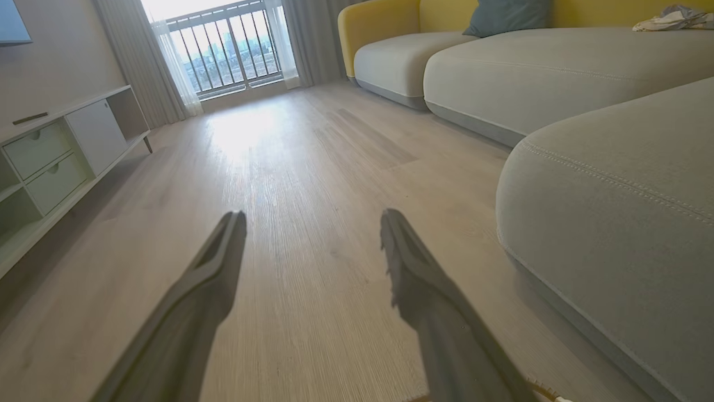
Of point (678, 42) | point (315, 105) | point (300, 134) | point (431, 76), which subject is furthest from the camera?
point (315, 105)

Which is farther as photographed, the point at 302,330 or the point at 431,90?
the point at 431,90

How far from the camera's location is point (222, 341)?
766 mm

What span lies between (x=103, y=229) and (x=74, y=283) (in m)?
0.379

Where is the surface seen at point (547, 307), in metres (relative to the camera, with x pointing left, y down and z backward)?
(-0.376, 0.212, -0.724)

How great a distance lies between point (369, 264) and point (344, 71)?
10.069 ft

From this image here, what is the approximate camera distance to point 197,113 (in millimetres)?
3235

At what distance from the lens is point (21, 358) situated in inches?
31.50

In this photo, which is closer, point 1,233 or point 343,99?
point 1,233

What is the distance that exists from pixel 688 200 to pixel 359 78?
255.2 cm

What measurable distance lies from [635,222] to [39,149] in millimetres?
1690

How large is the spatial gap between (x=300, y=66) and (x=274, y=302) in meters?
3.077

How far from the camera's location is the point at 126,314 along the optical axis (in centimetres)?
88.9

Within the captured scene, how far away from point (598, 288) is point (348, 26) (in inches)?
105.54

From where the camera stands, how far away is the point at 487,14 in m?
1.724

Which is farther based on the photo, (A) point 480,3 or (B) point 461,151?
(A) point 480,3

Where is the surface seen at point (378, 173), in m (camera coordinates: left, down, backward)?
(-0.082, -0.110, -1.381)

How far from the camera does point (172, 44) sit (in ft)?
9.809

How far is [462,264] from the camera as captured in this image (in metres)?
0.866

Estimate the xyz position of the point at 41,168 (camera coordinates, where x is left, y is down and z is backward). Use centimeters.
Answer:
(116.2, -11.5, -112.3)

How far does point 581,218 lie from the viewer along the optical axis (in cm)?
51.7

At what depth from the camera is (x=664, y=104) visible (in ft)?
1.882

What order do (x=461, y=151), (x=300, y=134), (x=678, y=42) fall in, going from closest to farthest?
(x=678, y=42), (x=461, y=151), (x=300, y=134)
